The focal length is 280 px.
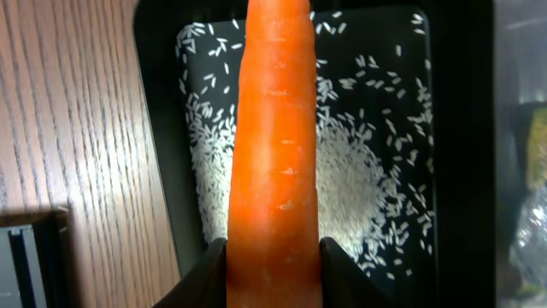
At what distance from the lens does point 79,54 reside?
0.167 metres

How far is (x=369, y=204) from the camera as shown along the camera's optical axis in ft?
0.662

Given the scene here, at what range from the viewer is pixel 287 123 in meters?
0.086

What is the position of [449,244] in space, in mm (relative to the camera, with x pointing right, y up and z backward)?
(132, -69, -210)

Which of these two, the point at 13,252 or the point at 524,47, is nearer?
the point at 13,252

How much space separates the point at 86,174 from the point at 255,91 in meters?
0.147

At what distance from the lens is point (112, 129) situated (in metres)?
0.174

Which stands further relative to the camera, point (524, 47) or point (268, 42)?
point (524, 47)

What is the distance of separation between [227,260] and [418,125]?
17.2 cm

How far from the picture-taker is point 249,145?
0.086 metres

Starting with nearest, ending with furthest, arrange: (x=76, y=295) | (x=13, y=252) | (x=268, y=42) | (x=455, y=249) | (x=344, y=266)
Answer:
(x=344, y=266) < (x=268, y=42) < (x=13, y=252) < (x=76, y=295) < (x=455, y=249)

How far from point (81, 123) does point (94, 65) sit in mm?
37

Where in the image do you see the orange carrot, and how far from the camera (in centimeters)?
[273,128], 8.5 centimeters

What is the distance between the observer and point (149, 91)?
16.4 centimetres

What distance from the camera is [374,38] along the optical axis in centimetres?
18.6

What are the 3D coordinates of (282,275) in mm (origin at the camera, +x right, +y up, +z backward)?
(2, -34, -77)

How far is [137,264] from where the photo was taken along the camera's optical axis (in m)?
0.188

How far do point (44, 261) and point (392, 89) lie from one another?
0.825ft
